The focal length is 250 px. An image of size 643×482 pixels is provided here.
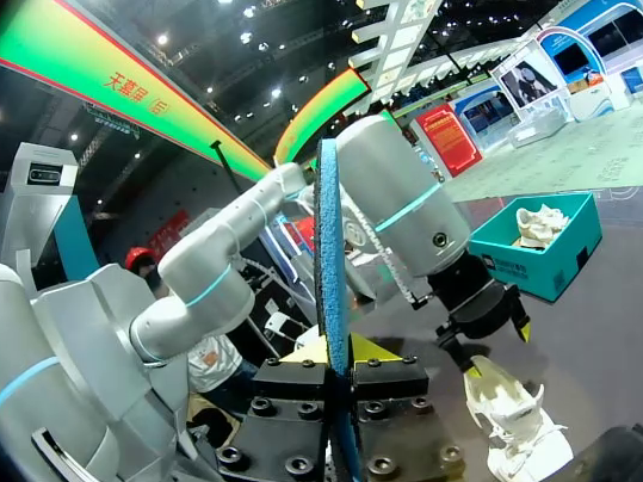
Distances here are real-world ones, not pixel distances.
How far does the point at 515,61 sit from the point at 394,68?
4134 millimetres

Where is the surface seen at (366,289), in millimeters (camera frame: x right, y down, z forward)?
(629, 675, 3458)

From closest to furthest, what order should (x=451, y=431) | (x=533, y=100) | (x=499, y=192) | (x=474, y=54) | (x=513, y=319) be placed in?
(x=513, y=319)
(x=451, y=431)
(x=499, y=192)
(x=533, y=100)
(x=474, y=54)

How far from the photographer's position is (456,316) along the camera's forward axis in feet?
0.806

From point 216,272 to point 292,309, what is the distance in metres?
2.443

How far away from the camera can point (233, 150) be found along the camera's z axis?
7.122m

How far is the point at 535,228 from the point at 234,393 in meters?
1.712

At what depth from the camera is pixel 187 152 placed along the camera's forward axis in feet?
22.201

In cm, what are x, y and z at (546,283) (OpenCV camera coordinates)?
(50.8, 9.7, 39.8)

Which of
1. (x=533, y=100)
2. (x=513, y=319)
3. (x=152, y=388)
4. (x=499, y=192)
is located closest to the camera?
(x=513, y=319)

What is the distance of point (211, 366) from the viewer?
4.066 feet

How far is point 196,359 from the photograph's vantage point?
119.8 cm

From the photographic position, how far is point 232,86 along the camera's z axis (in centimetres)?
551.2

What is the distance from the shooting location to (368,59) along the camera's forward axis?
612.5cm

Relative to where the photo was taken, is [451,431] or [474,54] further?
[474,54]

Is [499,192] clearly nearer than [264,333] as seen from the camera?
No

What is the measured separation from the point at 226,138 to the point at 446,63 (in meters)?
8.174

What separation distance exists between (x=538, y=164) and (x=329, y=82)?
624.5 cm

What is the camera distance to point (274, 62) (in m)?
5.416

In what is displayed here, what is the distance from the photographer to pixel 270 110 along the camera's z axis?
7.107 meters

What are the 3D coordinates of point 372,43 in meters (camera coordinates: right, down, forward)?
(1.435, -6.083, 5.915)

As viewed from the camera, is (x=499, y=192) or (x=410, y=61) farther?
(x=410, y=61)

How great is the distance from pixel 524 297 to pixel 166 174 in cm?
882.2
